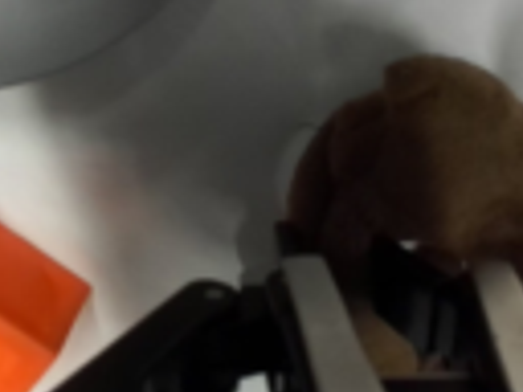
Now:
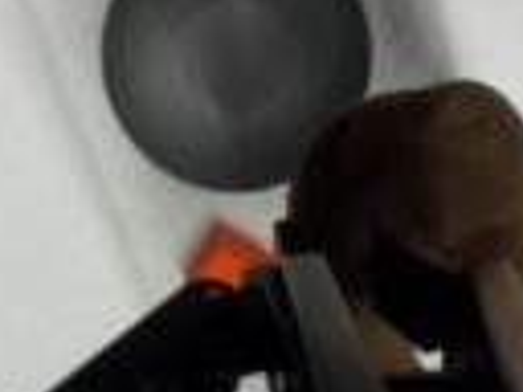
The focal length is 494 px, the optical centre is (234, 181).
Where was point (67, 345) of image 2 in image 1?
out of view
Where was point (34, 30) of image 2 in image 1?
out of view
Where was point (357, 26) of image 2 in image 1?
out of view
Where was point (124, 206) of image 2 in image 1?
out of view
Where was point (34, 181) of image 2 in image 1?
out of view
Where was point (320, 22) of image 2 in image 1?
out of view
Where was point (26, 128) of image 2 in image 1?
out of view
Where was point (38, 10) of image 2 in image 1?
out of view
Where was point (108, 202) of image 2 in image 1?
out of view
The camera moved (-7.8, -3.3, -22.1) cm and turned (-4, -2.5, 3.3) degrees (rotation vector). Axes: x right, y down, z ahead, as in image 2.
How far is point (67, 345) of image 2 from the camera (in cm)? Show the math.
Match in image 1: out of view, so can't triangulate
Depth ≈ 43.4 cm
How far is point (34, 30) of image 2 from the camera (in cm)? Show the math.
Match in image 1: out of view, so can't triangulate
Depth ≈ 37.0 cm
